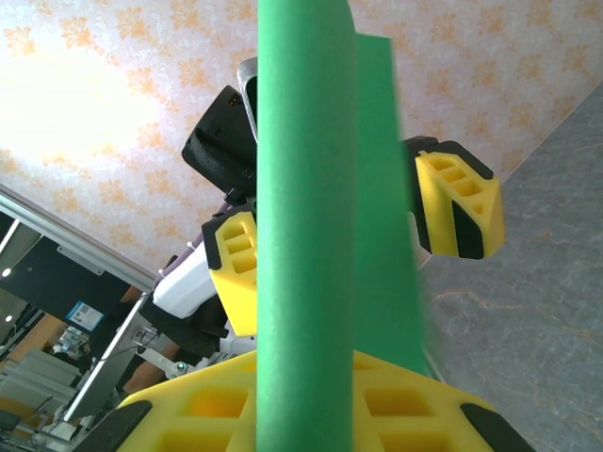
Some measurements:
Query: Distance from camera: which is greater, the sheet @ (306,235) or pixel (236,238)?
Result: pixel (236,238)
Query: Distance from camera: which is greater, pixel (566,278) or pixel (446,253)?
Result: pixel (566,278)
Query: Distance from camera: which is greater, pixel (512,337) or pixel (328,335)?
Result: pixel (512,337)
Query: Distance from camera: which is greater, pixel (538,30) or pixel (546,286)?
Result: pixel (538,30)
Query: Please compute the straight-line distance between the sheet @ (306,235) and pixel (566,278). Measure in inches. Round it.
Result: 23 inches
